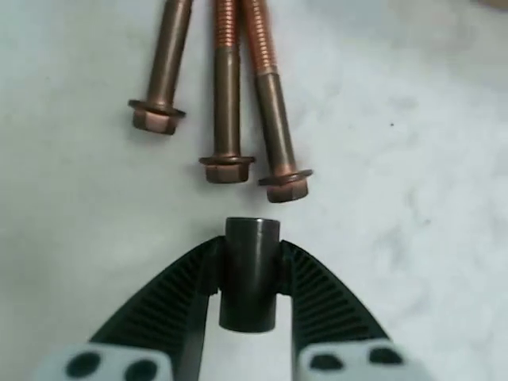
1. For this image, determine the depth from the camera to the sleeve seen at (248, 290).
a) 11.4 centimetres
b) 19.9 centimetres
a
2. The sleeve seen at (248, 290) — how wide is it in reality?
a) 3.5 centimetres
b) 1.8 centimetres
b
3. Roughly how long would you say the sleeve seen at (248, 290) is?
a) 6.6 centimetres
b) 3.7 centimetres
b
